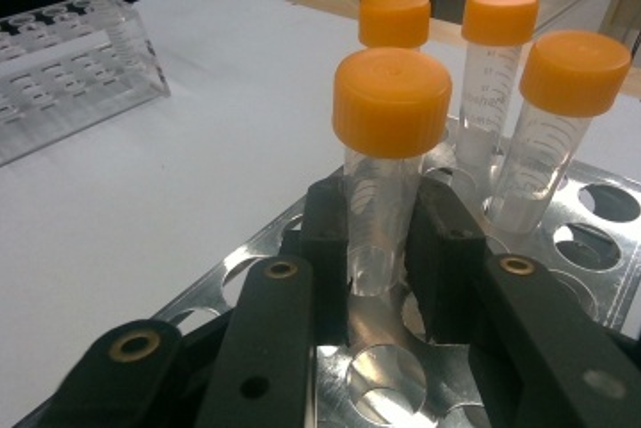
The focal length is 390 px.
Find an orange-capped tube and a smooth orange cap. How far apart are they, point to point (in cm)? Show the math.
Orange-capped tube: pixel (577, 61), depth ~ 8.3 cm
Smooth orange cap: pixel (499, 20), depth ~ 11.0 cm
Gap across the image ~ 2.3 cm
Depth gap = 11.0 - 8.3 = 2.7 cm
Straight-line distance = sqrt(gap across the image**2 + depth gap**2) = sqrt(2.3**2 + 2.7**2) = 3.5 cm
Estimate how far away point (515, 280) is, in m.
0.07
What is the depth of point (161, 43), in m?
0.43
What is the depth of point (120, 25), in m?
0.30
